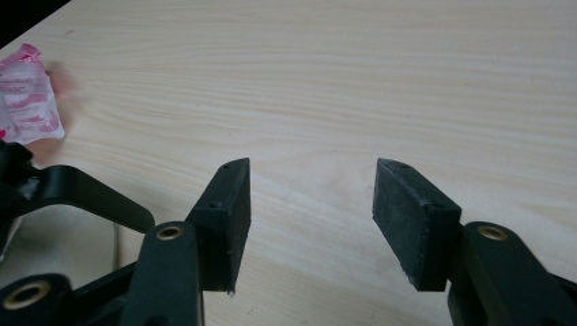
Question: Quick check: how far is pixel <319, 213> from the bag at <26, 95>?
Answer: 0.300 metres.

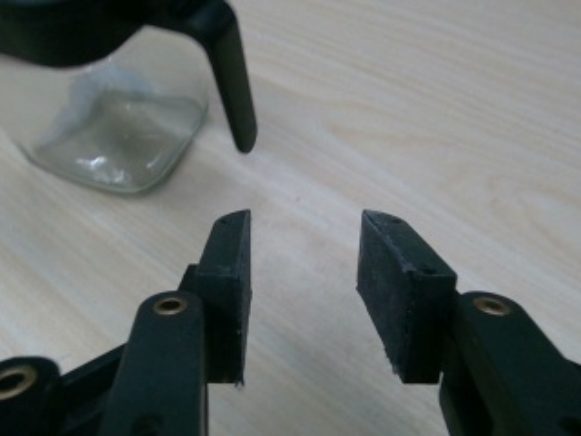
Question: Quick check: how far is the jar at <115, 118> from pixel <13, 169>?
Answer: 0.051 metres.

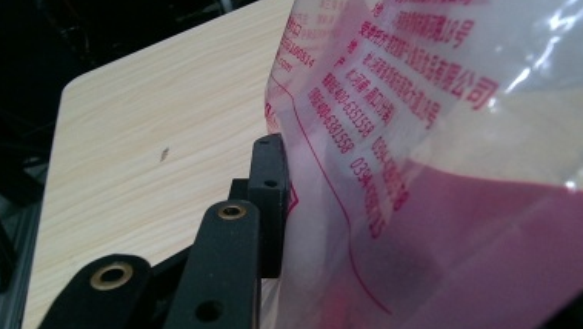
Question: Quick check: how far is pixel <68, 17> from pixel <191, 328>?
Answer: 1.930 metres.

